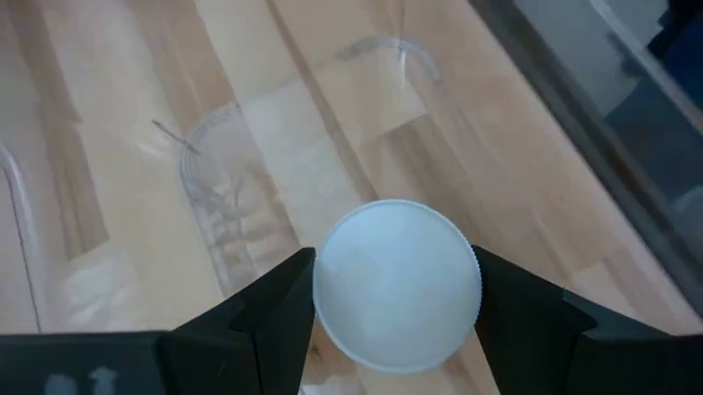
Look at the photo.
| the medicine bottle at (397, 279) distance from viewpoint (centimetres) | 9.2 |
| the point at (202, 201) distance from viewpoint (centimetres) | 17.8 |
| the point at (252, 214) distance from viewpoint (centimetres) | 17.4 |
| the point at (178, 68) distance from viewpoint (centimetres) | 19.9 |
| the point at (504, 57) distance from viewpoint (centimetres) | 18.2 |
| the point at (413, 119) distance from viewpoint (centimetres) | 17.8 |
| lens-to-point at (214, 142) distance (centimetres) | 18.6 |
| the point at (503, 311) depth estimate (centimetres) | 7.9 |
